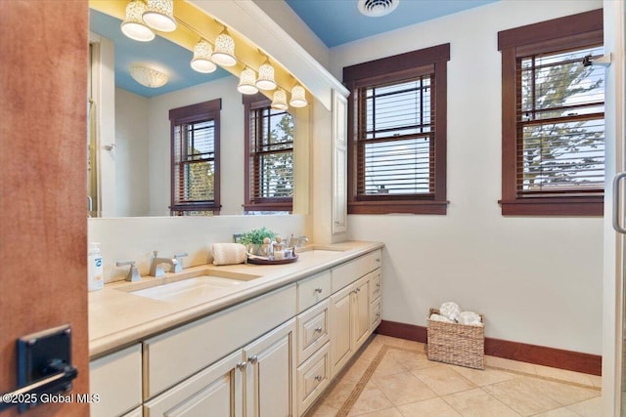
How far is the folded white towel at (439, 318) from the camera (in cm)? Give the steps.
Endpoints: (429, 317), (453, 321)
Actual span ~ 19.3 cm
Apparent span = sqrt((453 - 429)**2 + (321 - 317)**2) = 24 px
Focal length ~ 310 px
Depth = focal length * actual span / apparent span = 310 * 19.3 / 24 = 249.3 cm
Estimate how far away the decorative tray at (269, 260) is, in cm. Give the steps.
Endpoints: (246, 259), (297, 260)
Actual span ~ 29.7 cm
Apparent span = sqrt((297 - 246)**2 + (260 - 259)**2) = 51 px
Depth = focal length * actual span / apparent span = 310 * 29.7 / 51 = 180.5 cm
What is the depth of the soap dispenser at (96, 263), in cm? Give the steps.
Endpoints: (94, 242), (95, 290)
Actual span ~ 18.3 cm
Apparent span = sqrt((95 - 94)**2 + (290 - 242)**2) = 48 px
Depth = focal length * actual span / apparent span = 310 * 18.3 / 48 = 118.2 cm
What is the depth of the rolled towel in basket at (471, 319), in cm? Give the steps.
Endpoints: (459, 317), (482, 320)
Actual span ~ 18.5 cm
Apparent span = sqrt((482 - 459)**2 + (320 - 317)**2) = 23 px
Depth = focal length * actual span / apparent span = 310 * 18.5 / 23 = 249.3 cm
